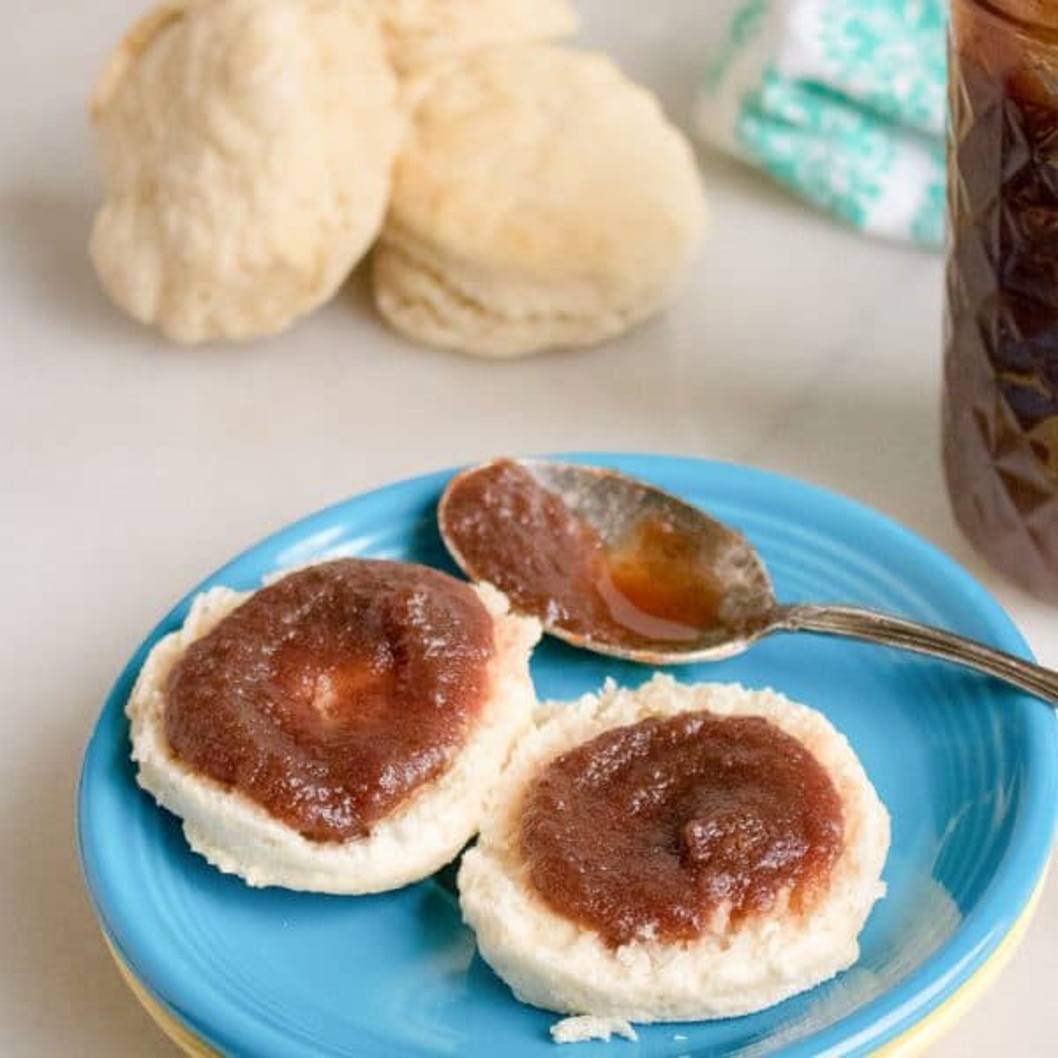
> How distant is the biscuit crumb @ column 591, row 1028 from the brown apple butter @ column 335, row 690?
7.5 cm.
> Can I get the width of the brown apple butter @ column 335, row 690?
5.3 cm.
> Give me the longest visible dimension of the biscuit crumb @ column 591, row 1028.
1.1 cm.
> depth of the brown apple butter @ column 335, row 690
43.2 cm.
